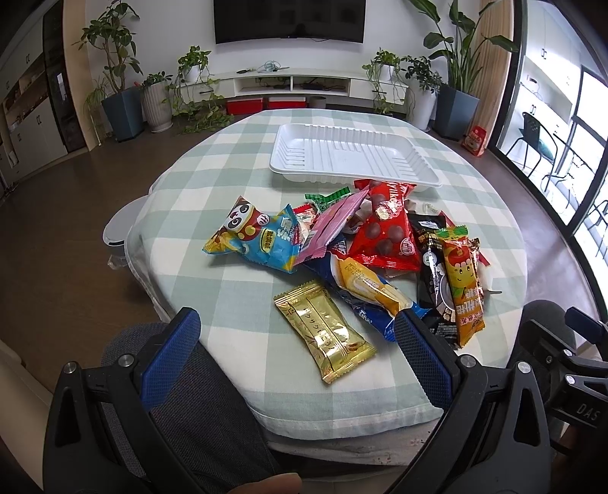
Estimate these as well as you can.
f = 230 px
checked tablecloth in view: yes
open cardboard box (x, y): not visible
